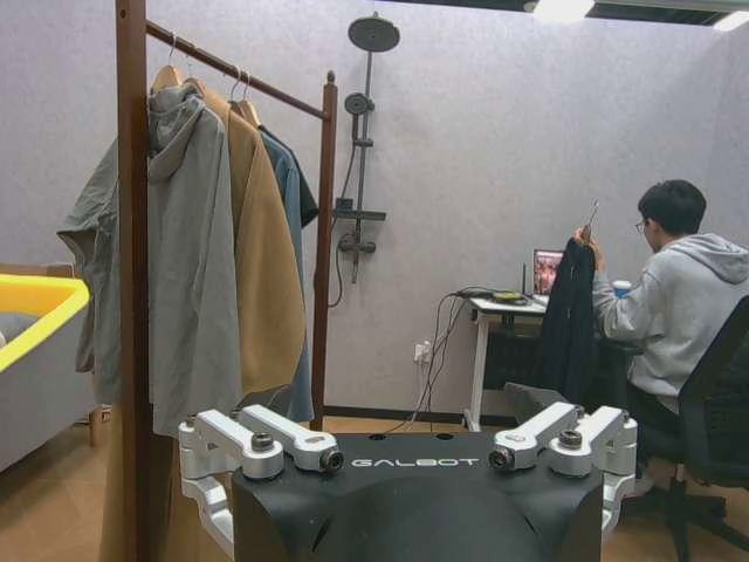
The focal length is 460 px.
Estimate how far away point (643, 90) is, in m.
2.335
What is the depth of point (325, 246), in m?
1.555
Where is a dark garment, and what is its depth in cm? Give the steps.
Location: (570, 317)
Endpoints: (544, 315), (596, 321)
Apparent span = √((596 - 544)² + (321 - 315)²) = 52 px
Physical span ≈ 18.7 cm
Depth = focal length × physical span / apparent span = 460 × 18.7 / 52 = 165.4 cm
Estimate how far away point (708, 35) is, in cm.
229.5
